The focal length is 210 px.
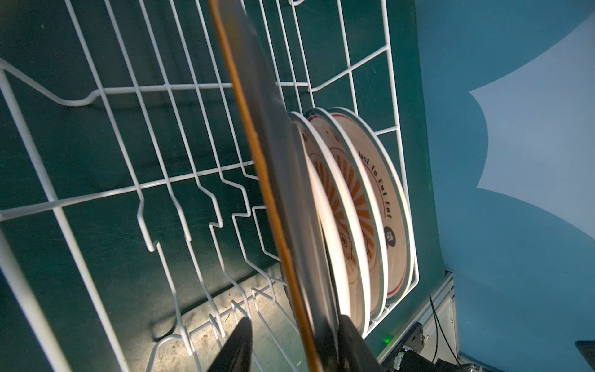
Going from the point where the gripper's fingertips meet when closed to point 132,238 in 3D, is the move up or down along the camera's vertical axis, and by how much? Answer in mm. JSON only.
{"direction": "up", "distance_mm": 21}

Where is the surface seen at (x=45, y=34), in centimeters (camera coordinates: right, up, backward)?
(-19.3, 12.6, -16.3)

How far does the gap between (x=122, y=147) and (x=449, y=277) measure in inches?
31.12

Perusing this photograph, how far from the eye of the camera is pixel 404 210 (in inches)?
6.23

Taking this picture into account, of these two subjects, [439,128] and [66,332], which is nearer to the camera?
[66,332]

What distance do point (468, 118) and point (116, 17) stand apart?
2.130ft

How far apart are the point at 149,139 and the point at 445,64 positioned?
0.634 meters

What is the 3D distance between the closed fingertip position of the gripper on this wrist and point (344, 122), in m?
0.156

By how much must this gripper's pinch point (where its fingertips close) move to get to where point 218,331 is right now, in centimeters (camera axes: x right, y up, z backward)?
(-8.9, -9.0, -15.6)

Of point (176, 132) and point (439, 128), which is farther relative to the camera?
point (439, 128)

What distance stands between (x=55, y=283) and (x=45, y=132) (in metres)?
0.116

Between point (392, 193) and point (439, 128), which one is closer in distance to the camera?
point (392, 193)

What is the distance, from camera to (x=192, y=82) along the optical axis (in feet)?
0.714

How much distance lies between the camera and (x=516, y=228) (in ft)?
1.591

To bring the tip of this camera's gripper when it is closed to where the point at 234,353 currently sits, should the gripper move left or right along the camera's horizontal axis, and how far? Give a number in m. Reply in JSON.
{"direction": "left", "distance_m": 0.020}

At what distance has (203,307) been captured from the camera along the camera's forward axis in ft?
0.787

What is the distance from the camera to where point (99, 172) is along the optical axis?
186mm

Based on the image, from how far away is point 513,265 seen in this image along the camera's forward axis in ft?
1.664

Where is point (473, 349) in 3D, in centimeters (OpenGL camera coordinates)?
(55.9, -41.3, -63.9)

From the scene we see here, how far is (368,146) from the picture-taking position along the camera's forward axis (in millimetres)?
172

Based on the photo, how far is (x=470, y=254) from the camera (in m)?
0.572

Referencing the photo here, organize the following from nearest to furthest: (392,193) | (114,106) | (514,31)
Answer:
(392,193)
(114,106)
(514,31)

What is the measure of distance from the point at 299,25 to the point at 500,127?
48.2cm

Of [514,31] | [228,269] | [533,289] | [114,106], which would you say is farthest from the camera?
[533,289]

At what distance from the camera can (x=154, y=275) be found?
213mm

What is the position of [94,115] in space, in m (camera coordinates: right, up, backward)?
(-0.173, 0.073, -0.182)

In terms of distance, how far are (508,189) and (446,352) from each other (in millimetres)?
474
